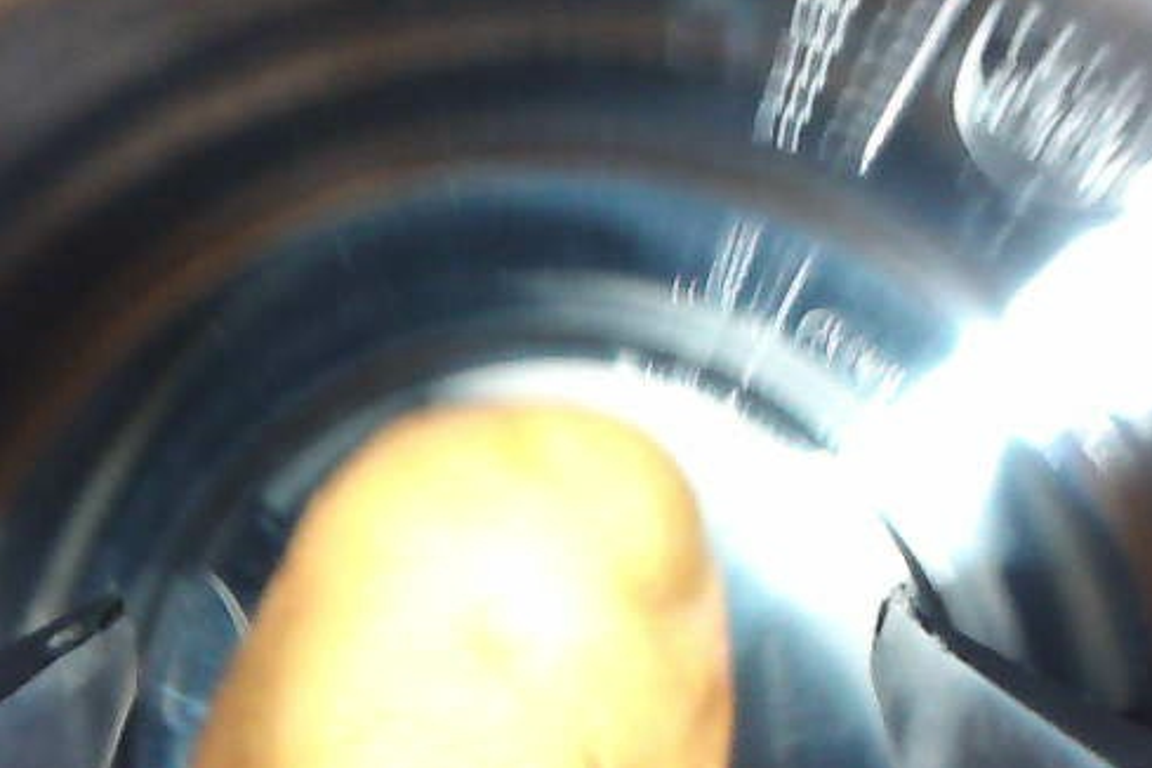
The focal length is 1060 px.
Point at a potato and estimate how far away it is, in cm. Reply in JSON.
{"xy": [474, 707], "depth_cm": 10.1}
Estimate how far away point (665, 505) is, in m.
0.11
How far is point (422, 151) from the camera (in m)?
0.16
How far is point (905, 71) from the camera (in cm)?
12.7
